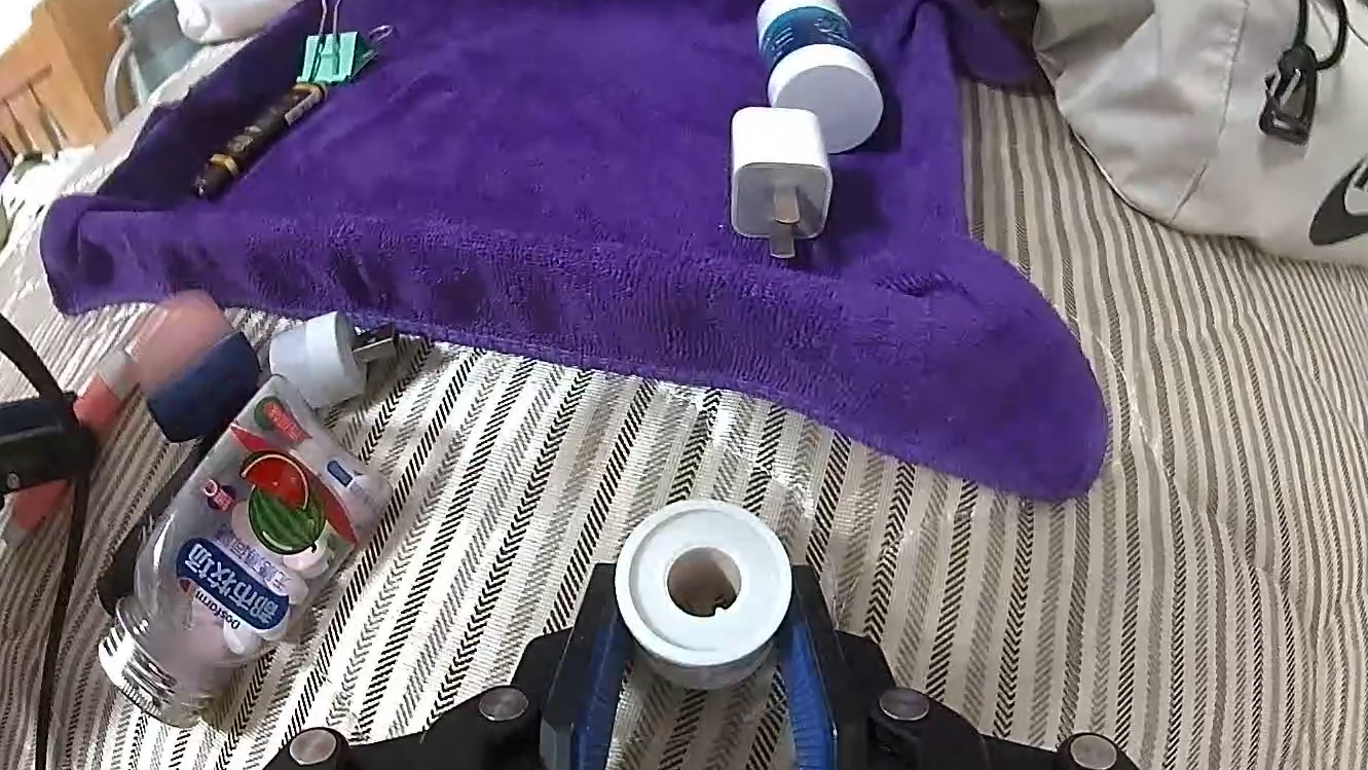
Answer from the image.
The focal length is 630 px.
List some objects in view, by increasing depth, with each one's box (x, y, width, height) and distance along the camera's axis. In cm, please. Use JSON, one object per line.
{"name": "clear plastic bottle", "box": [99, 377, 291, 350], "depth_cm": 10.3}
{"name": "white power adapter", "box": [731, 107, 102, 152], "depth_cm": 15.6}

